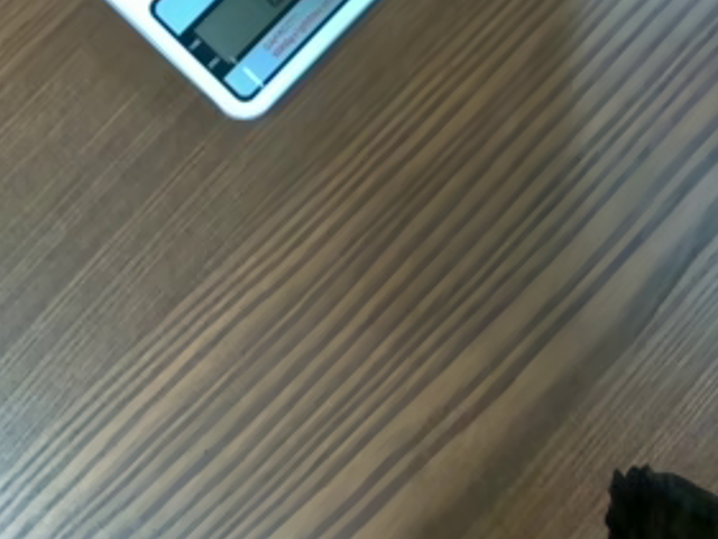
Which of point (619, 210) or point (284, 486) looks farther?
point (619, 210)

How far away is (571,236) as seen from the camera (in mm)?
362

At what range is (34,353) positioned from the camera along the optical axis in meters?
0.320

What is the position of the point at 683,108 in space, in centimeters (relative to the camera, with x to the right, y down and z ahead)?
(13.8, -7.0, 37.3)

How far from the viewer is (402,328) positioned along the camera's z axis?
34.7 cm

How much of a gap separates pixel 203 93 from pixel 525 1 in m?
0.145

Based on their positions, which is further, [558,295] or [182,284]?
[558,295]

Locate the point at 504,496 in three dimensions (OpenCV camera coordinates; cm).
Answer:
(5.7, 9.1, 35.2)

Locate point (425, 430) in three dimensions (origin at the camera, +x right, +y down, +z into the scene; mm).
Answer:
(25, 65, 347)

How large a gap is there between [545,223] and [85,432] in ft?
0.680

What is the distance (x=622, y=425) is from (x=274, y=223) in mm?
165

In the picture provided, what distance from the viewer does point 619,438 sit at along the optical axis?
0.362 meters

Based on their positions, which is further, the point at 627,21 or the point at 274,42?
the point at 627,21

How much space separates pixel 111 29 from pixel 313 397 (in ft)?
0.567

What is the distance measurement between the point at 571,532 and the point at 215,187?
7.91 inches

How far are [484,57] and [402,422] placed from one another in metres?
0.157

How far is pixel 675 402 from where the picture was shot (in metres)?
0.367

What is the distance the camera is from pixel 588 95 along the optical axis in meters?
0.366

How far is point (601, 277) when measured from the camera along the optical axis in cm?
36.3

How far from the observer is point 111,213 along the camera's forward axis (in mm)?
327

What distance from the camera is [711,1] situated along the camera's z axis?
1.239 feet
